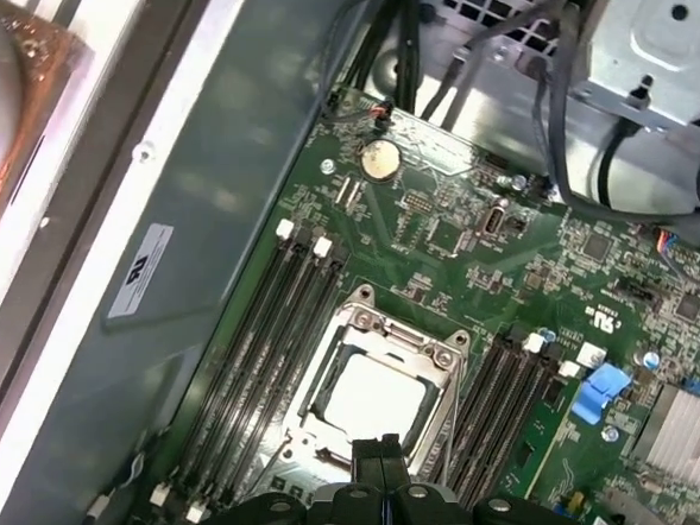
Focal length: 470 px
I need the actual distance from the surface at (459, 73) to the surface at (164, 24), not the on-screen one. Round it. Answer in a sentence.

The distance of the surface at (459, 73) from the surface at (164, 24) is about 0.20 m.

I need the actual distance from the surface at (421, 159) to the surface at (697, 96), not the on-screen one. Round it. Answer in a sentence.

The distance of the surface at (421, 159) from the surface at (697, 96) is about 0.12 m.

I need the actual distance from the surface at (263, 425) to the surface at (442, 102), not the on-screen one. Round it. Answer in a sentence.

The distance of the surface at (263, 425) from the surface at (442, 102) is about 0.20 m.

Checking: how far is the surface at (164, 24) from my camera right now? Round it. Answer in a sentence.

The distance from the camera to the surface at (164, 24) is 0.10 m.

Check which of the surface at (263, 425) and the surface at (697, 96) is farther from the camera. Answer in a sentence.

In this photo, of the surface at (263, 425) and the surface at (697, 96), the more distant one is the surface at (263, 425).

Hey, which is nearer the camera, the surface at (421, 159) or the surface at (253, 63)? Answer in a sentence.

Between the surface at (421, 159) and the surface at (253, 63), the one that comes first in depth is the surface at (253, 63).

Give me the depth of the surface at (459, 73). Round it. Answer in a sentence.

Measured from the camera, the surface at (459, 73) is 0.27 m away.

